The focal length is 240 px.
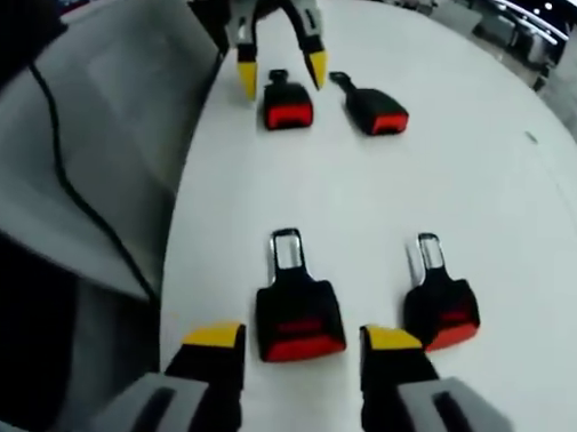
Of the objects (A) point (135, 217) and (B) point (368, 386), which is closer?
(B) point (368, 386)

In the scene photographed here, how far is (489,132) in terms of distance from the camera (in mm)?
268

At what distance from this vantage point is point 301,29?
202 mm

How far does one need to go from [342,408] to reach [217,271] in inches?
5.03

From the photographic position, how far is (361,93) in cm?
23.9

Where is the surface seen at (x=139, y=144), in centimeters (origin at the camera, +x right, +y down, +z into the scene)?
(-13.9, -6.8, 18.9)

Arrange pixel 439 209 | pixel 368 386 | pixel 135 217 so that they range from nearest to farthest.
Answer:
pixel 368 386 → pixel 135 217 → pixel 439 209

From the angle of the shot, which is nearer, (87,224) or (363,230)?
(87,224)

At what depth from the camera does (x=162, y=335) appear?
0.138 m

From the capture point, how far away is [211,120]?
256 mm

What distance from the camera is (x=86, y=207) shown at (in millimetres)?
119

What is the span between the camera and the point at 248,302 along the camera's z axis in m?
0.153

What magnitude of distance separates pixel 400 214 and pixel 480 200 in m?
0.110

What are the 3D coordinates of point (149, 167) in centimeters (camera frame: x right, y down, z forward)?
(-13.2, -4.7, 19.8)

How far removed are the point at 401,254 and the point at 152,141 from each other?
0.250 m

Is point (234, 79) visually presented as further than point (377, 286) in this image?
Yes

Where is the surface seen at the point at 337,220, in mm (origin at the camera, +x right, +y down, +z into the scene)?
(38, 3, 185)

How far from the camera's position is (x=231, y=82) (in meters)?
0.307

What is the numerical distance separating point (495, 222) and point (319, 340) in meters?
0.217

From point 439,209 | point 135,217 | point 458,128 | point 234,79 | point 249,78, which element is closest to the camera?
point 135,217

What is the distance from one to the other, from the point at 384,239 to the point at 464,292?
7.5 cm

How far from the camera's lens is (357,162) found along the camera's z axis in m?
0.217

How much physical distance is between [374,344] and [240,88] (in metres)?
0.326
